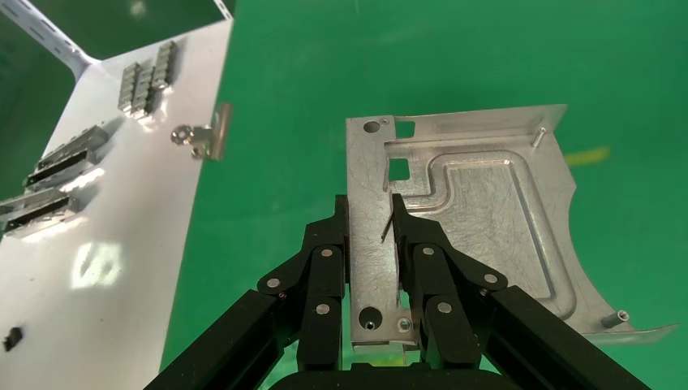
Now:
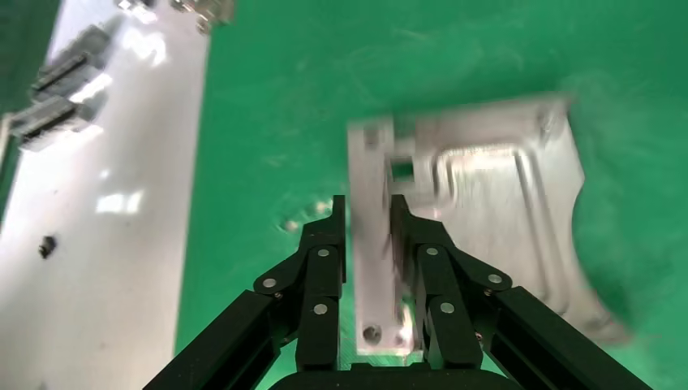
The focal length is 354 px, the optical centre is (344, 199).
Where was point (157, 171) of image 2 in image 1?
[137, 261]
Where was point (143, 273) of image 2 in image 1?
[114, 362]
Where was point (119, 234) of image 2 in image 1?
[94, 321]
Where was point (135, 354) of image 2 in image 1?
out of view
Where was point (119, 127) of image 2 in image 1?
[104, 214]
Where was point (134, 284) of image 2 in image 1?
[103, 374]
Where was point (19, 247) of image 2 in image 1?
out of view
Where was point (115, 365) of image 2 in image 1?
out of view
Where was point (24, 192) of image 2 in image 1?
out of view
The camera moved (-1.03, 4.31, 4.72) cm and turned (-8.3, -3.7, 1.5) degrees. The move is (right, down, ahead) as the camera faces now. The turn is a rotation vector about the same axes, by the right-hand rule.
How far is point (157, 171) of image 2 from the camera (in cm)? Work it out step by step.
Same point in image 1: (137, 261)
Lens distortion: small
With the camera's turn undone = (137, 261) rotated by (8.3, 3.7, -1.5) degrees = (170, 213)
Shift in y = 213 - 171 = 42 px
Pixels from centre = 213 - 199 = 14 px
Depth = (focal length × move down - pixels from centre × move ahead) / shift = (354 × 4.31 - 14 × 4.72) / 42 = (1525.74 - 66.08) / 42 = 1459.66 / 42 = 34.8 cm
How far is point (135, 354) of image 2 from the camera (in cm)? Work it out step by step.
Same point in image 1: out of view, so can't triangulate
Estimated depth ≈ 29.4 cm
